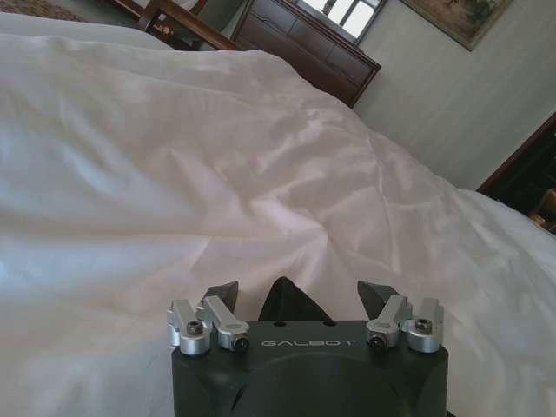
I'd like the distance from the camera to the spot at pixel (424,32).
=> 295 centimetres
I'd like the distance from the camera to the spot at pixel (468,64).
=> 300 centimetres
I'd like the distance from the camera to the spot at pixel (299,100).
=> 101 centimetres
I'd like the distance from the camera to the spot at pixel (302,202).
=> 42 centimetres
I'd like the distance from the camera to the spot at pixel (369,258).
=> 39 centimetres
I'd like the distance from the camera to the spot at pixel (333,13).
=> 297 centimetres
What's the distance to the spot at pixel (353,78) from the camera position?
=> 274 centimetres
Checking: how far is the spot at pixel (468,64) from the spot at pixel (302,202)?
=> 331 centimetres
